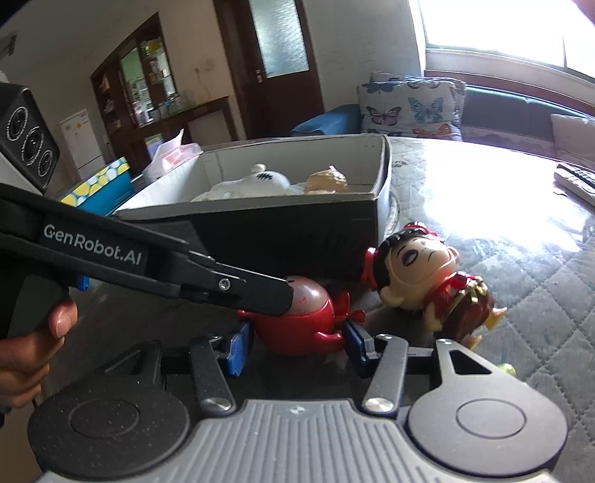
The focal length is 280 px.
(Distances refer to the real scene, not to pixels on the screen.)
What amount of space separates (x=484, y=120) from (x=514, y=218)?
1.61 meters

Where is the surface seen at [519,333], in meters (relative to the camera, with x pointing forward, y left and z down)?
(0.141, -0.155, 0.053)

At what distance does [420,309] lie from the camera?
6.22 inches

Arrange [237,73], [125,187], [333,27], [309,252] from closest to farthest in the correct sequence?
1. [309,252]
2. [125,187]
3. [333,27]
4. [237,73]

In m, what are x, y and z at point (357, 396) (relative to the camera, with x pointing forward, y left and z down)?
(0.142, -0.034, 0.080)

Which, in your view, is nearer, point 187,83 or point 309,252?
point 309,252

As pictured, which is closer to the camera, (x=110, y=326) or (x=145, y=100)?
(x=110, y=326)

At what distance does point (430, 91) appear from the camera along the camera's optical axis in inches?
47.75

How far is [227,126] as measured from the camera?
8.100 ft

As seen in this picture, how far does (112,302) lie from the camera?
9.97 inches

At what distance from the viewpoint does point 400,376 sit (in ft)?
0.22

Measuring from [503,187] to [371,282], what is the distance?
0.972ft

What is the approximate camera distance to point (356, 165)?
340mm

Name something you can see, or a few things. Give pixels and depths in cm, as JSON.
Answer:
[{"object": "blue tissue box", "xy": [100, 186], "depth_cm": 44.0}, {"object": "red toy", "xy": [298, 327], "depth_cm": 13.0}]

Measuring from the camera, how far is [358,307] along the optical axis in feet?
0.64

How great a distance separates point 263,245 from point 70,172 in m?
4.78

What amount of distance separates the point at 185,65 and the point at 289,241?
10.076 ft

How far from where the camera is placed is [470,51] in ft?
4.83
